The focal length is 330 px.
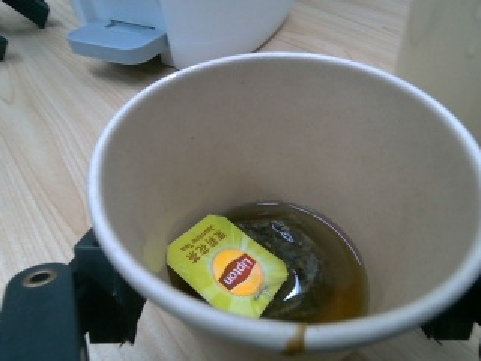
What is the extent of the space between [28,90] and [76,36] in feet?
0.181

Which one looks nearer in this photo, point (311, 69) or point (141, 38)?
point (311, 69)

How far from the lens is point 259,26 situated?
0.823 feet

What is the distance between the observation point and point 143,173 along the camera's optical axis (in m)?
0.084

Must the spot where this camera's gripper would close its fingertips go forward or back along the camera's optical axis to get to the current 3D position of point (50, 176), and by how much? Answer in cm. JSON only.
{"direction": "forward", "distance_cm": 6.4}

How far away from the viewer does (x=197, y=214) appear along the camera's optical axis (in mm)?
115

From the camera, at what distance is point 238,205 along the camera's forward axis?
0.422 feet

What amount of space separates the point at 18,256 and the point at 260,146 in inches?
4.68

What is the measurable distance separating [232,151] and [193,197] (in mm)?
20

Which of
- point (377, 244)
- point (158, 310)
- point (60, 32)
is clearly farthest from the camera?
point (60, 32)

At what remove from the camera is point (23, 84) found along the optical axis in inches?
9.60

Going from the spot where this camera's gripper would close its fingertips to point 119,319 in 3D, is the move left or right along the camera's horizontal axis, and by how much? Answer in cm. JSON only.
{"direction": "left", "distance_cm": 3.4}

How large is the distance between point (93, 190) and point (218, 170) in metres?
0.055

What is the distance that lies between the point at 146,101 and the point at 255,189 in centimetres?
5.8

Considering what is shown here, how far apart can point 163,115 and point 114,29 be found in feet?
0.617

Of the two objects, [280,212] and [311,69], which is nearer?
[311,69]

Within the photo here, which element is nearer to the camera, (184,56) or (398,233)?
(398,233)

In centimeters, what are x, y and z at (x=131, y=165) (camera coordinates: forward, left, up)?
(7.9, 2.6, 0.3)

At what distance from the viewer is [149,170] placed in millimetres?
86

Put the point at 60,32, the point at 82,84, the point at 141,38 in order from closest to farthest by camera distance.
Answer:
the point at 141,38
the point at 82,84
the point at 60,32

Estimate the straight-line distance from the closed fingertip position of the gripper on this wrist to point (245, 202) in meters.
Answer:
0.018

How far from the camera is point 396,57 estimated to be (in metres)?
0.259

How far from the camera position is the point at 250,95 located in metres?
0.097

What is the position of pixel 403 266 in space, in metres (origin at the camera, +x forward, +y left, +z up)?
(0.082, -0.041, -0.022)

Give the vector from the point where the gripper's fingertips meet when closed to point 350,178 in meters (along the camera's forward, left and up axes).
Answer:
(-0.011, -0.027, 0.007)

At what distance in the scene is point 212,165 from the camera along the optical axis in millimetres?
109

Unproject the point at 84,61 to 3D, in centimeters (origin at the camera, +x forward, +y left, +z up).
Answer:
(26.7, 12.8, 9.9)
